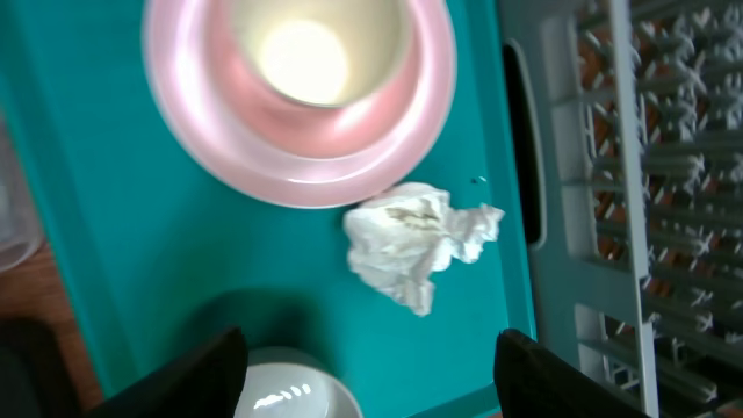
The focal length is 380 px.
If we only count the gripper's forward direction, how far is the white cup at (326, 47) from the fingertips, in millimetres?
197 millimetres in the pointing direction.
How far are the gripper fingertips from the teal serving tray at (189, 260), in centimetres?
It's 19.0 centimetres.
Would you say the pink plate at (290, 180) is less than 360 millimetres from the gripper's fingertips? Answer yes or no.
yes
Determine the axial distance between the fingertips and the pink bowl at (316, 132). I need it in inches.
6.5 inches more.
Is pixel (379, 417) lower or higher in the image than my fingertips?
Pixel (379, 417) is lower in the image.
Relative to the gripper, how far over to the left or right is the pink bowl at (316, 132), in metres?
Close to 0.035 metres left.
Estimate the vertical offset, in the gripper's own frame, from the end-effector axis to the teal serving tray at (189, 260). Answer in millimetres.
It's 65 millimetres down.
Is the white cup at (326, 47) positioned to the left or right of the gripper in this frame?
Left!
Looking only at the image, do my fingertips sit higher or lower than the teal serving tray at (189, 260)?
The fingertips are lower in the image.
